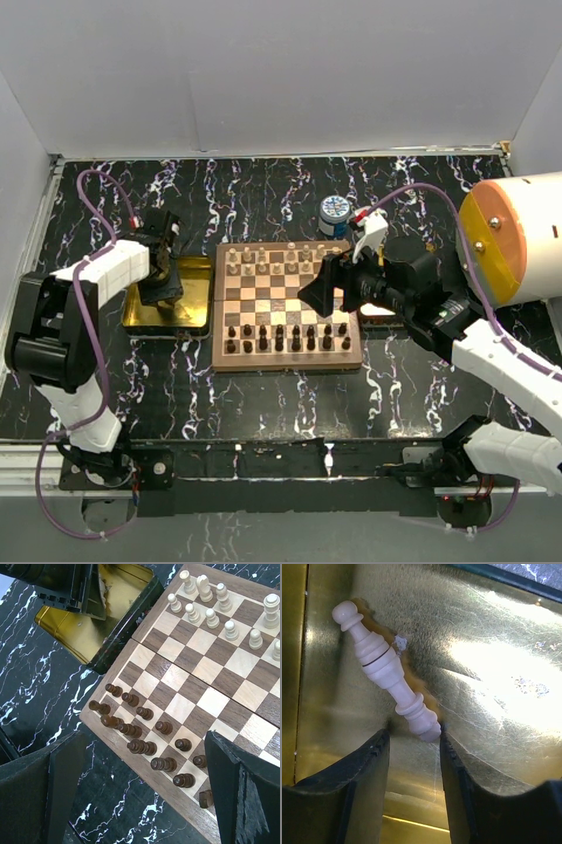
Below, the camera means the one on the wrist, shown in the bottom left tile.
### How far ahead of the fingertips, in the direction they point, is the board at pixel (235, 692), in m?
0.119

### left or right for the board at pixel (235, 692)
right

